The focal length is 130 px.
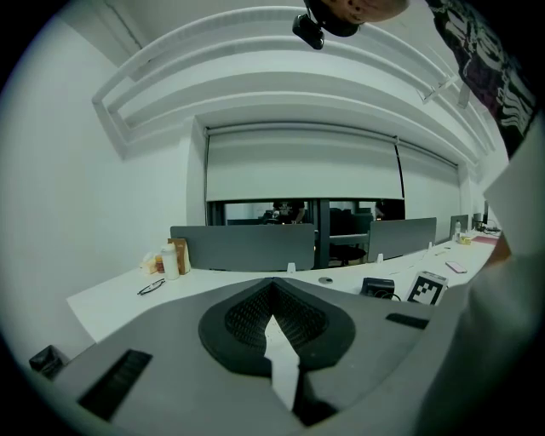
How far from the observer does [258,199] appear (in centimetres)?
93.8

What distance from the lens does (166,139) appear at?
2.344 feet

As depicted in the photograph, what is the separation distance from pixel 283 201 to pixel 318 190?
0.889 ft

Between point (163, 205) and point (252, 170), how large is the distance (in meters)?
0.671

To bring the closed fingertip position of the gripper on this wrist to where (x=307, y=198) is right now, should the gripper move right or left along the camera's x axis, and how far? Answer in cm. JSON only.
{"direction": "right", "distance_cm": 25.6}

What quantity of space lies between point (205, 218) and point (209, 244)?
393 mm

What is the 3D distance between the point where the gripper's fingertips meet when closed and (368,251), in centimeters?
76.3

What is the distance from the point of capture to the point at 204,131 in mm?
854

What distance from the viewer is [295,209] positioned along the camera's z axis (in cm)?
102.9

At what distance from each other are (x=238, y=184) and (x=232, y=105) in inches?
22.43

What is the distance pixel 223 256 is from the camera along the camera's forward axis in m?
0.630

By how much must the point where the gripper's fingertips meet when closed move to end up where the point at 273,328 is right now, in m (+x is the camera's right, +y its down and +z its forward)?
(-0.004, 0.252, 0.178)

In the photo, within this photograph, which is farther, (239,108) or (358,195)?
(358,195)

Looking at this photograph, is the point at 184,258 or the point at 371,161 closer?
the point at 184,258

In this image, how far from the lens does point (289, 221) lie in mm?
1034

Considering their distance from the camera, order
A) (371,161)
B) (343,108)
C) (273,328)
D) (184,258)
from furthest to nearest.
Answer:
1. (371,161)
2. (343,108)
3. (184,258)
4. (273,328)

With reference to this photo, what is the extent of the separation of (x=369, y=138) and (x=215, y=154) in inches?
52.18

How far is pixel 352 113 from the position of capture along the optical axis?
0.707 m

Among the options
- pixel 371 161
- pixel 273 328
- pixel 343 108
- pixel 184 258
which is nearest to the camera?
pixel 273 328

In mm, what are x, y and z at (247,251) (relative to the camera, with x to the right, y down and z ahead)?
(-126, 173, 626)

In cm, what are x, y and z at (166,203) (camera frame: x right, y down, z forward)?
(-70.8, -9.4, 71.6)

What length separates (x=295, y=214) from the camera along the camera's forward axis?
1.030 m

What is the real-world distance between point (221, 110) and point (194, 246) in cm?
90.9

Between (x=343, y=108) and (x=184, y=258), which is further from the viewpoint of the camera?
(x=343, y=108)

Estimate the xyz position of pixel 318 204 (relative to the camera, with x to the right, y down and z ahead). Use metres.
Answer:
(0.353, -0.096, 0.960)

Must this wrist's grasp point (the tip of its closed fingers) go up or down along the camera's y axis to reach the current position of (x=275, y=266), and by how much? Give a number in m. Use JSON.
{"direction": "down", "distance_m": 0.200}

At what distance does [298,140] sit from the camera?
896mm
